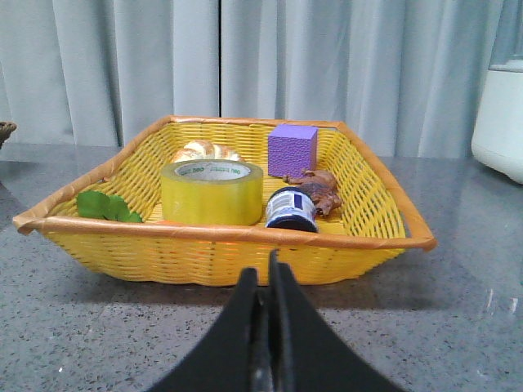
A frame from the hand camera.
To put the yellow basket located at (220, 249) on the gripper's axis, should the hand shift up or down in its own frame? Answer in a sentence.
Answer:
In the tool frame, the vertical direction toward the yellow basket located at (220, 249) is down.
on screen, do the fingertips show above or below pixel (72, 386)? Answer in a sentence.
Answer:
In the photo, the fingertips are above pixel (72, 386).
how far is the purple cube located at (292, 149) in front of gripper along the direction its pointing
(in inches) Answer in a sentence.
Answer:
The fingertips would draw even with the purple cube located at (292, 149) after a forward move of 16.7in.
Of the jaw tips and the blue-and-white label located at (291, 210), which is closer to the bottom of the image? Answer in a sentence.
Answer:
The jaw tips are nearer the bottom of the image than the blue-and-white label located at (291, 210).
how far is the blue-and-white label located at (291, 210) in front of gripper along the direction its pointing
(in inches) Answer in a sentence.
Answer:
The fingertips would draw even with the blue-and-white label located at (291, 210) after a forward move of 8.4in.
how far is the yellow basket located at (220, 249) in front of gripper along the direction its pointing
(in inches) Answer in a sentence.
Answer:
The fingertips would draw even with the yellow basket located at (220, 249) after a forward move of 5.7in.
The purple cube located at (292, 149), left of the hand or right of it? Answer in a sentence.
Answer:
To line up with the purple cube located at (292, 149), the gripper must shift right.
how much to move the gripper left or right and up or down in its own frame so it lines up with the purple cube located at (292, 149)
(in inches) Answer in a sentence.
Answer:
Aligning the claw with the purple cube located at (292, 149) in the tool frame takes 1.6in to the right and 2.8in down.
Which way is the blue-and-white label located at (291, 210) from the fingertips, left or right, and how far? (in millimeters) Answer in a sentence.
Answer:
The side-to-side move that centers the gripper on the blue-and-white label located at (291, 210) is 23mm to the right.
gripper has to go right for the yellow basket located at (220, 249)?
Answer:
No
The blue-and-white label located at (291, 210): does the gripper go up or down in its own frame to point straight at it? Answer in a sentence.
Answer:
To aim directly at the blue-and-white label located at (291, 210), the end effector must shift, in its own frame, down.
